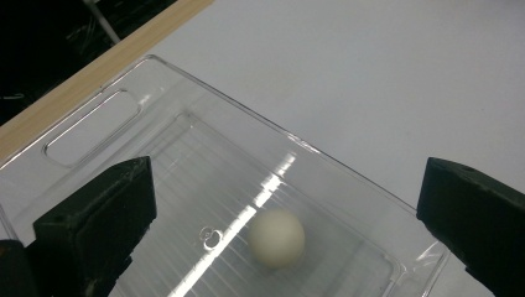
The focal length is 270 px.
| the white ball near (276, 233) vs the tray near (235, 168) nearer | The white ball |
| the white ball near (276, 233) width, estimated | 4 cm |
